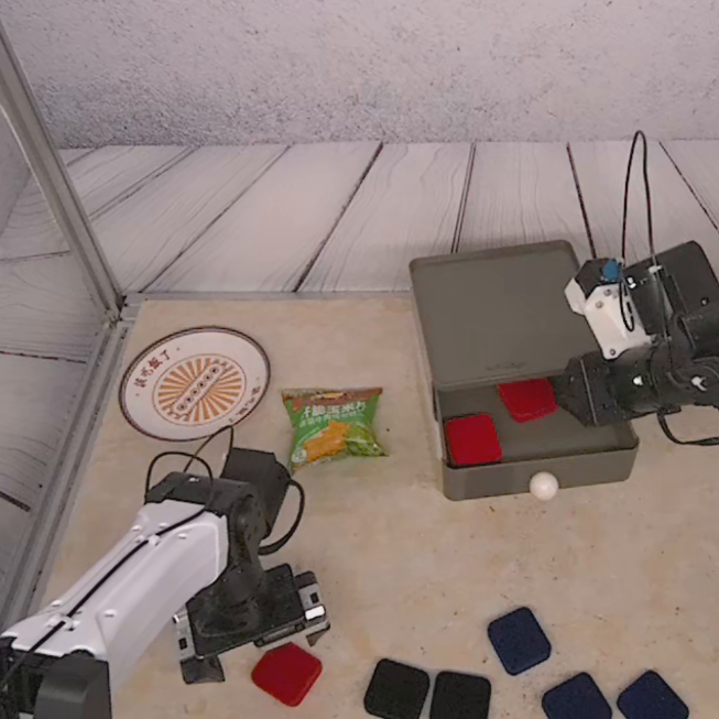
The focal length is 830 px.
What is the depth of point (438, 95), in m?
1.033
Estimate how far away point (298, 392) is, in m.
1.090
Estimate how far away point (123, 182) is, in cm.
112.3
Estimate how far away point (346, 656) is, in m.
0.888
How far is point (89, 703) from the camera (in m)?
0.431
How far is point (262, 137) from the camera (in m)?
1.075
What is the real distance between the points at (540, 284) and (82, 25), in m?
0.605
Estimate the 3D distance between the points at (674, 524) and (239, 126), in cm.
73.6
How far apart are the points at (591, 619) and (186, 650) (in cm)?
42.4
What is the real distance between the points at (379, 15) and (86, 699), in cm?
78.0
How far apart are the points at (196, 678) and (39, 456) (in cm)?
47.7
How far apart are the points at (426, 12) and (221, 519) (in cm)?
63.1
